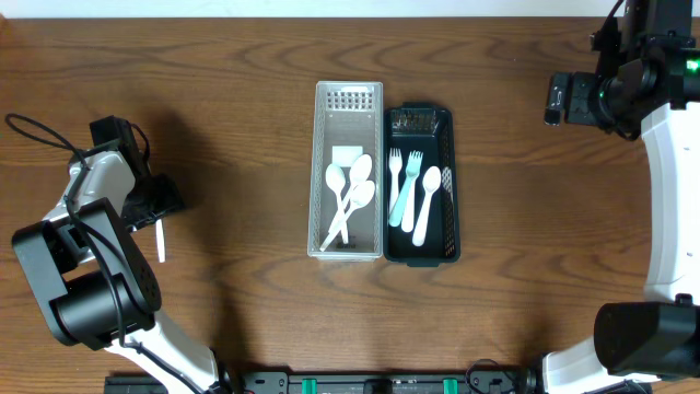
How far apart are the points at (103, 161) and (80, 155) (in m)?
0.073
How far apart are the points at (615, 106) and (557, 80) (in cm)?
10.6
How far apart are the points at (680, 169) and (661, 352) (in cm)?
16.1
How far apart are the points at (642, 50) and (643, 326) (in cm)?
28.0
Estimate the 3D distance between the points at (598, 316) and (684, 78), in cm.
24.1
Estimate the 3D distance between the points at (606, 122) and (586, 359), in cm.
28.7
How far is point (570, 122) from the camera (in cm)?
63.7
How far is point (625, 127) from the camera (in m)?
0.632
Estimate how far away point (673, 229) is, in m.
0.434
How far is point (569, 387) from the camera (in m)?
0.616
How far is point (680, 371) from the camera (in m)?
0.460
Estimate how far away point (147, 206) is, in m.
0.801
